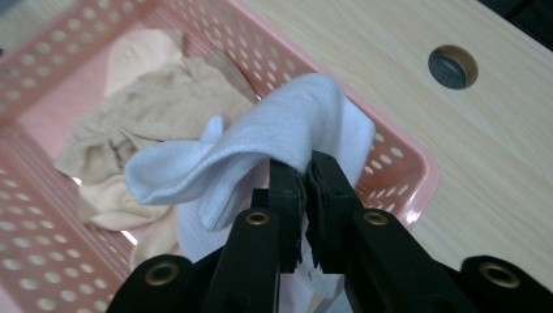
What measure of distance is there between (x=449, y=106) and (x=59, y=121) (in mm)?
354

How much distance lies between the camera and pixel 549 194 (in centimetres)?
24.8

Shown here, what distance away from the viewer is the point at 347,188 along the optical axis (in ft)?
0.26

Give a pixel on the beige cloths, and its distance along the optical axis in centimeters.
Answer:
[157, 111], 22.5 centimeters

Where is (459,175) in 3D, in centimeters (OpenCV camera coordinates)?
(16.3, 1.7, 25.0)

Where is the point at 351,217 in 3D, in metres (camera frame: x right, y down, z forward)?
(0.019, 0.016, 0.072)

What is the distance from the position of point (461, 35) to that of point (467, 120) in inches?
3.63

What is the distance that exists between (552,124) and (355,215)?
0.31 meters

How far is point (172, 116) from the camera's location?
0.22 metres

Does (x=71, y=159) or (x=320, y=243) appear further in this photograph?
(x=71, y=159)

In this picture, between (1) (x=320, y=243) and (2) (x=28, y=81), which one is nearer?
(1) (x=320, y=243)

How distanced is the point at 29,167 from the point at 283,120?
24.1 cm

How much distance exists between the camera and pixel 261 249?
2.39 inches

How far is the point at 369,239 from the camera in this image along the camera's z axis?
2.48 inches

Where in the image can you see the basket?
(398,189)

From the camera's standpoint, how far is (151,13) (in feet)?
0.90

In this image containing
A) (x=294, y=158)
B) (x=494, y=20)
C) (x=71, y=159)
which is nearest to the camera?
(x=294, y=158)

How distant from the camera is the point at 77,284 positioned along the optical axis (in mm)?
179

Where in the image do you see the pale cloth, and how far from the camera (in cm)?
(287, 131), 11.0 cm

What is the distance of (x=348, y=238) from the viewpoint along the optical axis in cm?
7.6
